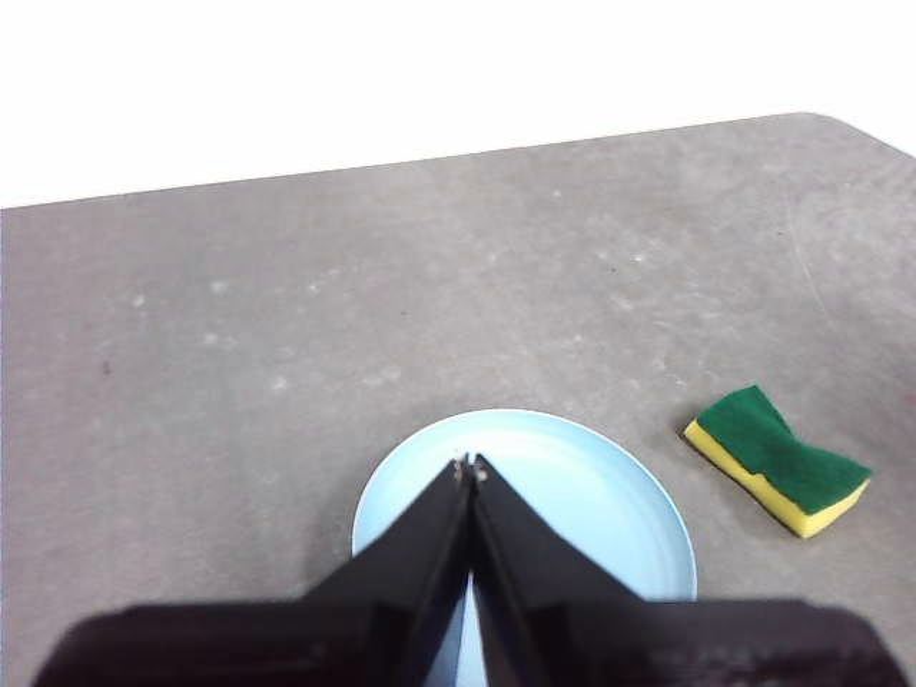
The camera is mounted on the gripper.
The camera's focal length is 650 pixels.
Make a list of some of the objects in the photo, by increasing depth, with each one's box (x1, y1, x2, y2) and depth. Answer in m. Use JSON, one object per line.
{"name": "green and yellow sponge", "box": [684, 385, 872, 538], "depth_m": 0.426}
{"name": "light blue plate", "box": [352, 409, 697, 687], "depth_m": 0.440}

